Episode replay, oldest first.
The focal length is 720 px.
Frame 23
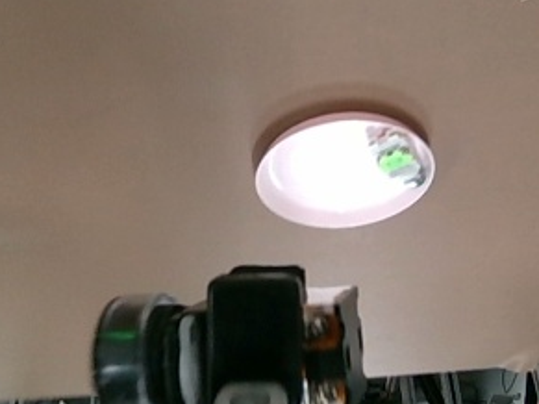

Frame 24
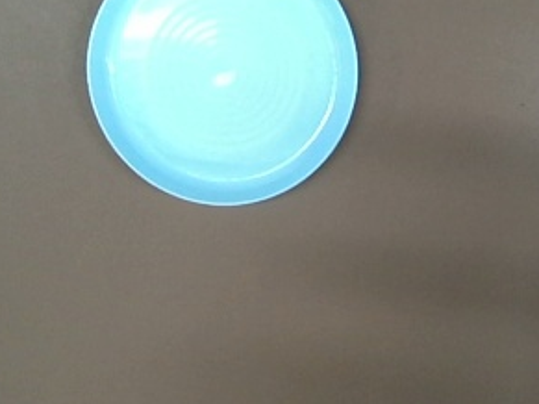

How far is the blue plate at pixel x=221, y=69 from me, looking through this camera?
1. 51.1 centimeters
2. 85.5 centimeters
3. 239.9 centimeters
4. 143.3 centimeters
1.
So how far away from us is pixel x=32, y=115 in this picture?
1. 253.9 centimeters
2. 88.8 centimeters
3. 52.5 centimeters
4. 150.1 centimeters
3.
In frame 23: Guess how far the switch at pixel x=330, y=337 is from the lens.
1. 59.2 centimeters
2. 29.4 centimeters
2.
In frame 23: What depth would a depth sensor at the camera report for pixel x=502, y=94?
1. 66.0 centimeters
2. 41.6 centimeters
1.
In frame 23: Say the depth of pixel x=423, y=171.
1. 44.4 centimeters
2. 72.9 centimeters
2.
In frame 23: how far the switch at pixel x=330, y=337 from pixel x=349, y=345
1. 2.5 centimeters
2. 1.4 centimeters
2.
